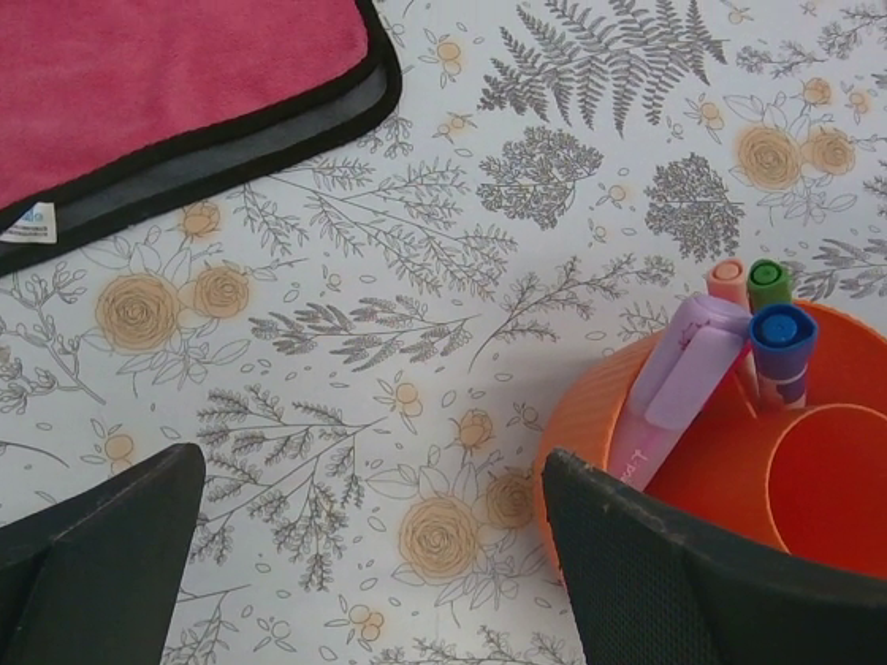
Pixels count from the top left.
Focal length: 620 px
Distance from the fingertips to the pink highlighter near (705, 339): 11.6 cm.
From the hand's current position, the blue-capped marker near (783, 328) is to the right.
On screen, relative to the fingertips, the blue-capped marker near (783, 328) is higher.
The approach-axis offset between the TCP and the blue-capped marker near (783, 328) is 4.5 cm.
